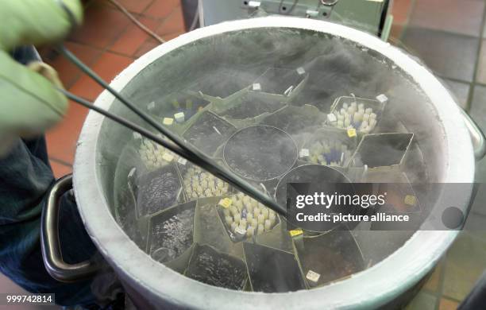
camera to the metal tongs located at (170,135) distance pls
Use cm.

Approx. 76.4 cm.

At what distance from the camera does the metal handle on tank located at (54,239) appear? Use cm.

Approx. 91.5 cm.

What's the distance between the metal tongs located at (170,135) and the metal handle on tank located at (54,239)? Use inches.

Approx. 11.6 in.

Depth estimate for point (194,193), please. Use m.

Approx. 1.084 m.

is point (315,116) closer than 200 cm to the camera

Yes.

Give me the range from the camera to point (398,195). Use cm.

Approx. 102.7 cm.

